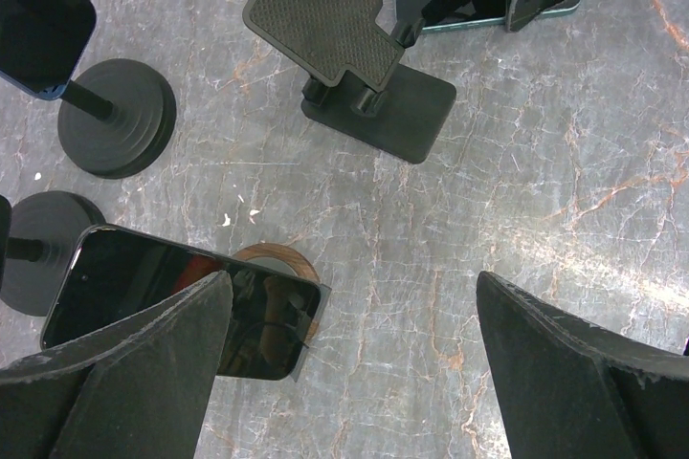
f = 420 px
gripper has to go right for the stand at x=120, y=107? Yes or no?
no
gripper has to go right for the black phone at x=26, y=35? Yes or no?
no
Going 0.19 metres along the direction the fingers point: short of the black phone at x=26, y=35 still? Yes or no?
no
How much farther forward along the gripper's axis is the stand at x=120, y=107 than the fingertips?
0.238 metres
